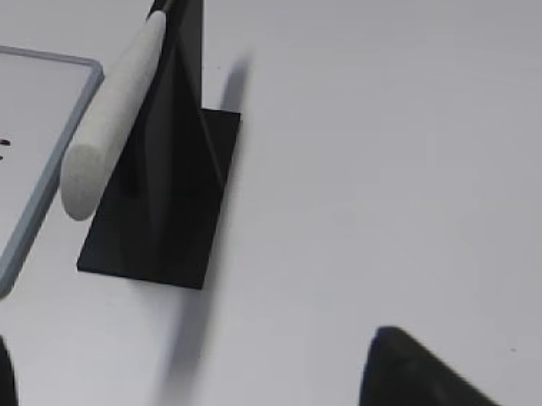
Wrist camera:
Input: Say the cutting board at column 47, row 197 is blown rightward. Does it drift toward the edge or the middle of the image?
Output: the middle
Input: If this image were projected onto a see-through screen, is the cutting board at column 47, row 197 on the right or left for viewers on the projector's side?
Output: left
